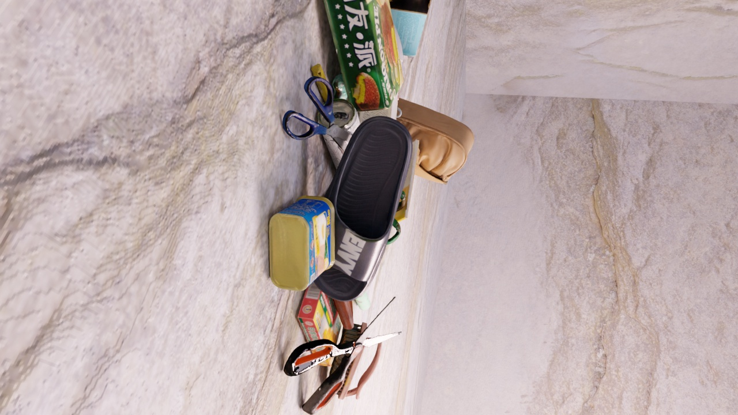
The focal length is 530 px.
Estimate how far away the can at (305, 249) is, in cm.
66.2
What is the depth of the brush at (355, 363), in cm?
89.4
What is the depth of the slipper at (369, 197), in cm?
71.5
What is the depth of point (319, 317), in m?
0.804
